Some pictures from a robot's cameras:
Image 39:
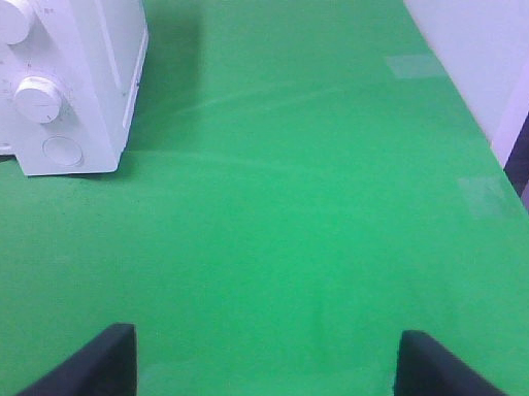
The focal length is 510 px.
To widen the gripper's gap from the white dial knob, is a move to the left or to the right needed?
Right
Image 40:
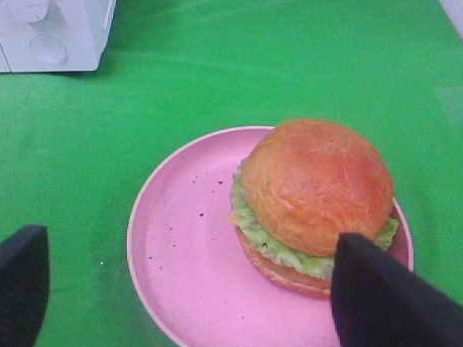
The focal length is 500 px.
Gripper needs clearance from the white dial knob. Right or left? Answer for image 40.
Right
